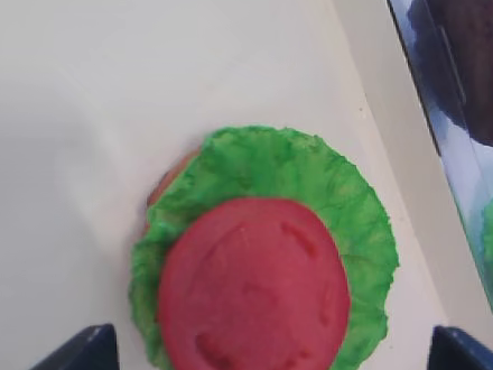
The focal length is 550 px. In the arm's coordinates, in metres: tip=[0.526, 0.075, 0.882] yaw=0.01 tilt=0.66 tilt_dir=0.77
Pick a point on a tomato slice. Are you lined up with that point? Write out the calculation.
Tomato slice: at (254, 301)
Spot straight below the gripper: (180, 321)
Offset right in the image ≈ 0.022 m
Offset up in the image ≈ 0.006 m
Image right, in the arm's axes = (cos(yaw), sin(yaw)) = (cos(0.01), sin(0.01)) = (1.000, 0.010)
Image up, in the arm's axes = (-sin(yaw), cos(yaw)) = (-0.010, 1.000)
Move = offset right × image right + offset up × image up = 0.022 × (1.000, 0.010) + 0.006 × (-0.010, 1.000) = (0.022, 0.006) m
Target = tip + move = (0.526, 0.075) + (0.022, 0.006) = (0.548, 0.081) m
Length of the move = √(0.022² + 0.006²) = 0.023 m
Lined up (within 0.02 m)? 0.023 ≥ 0.02, so no
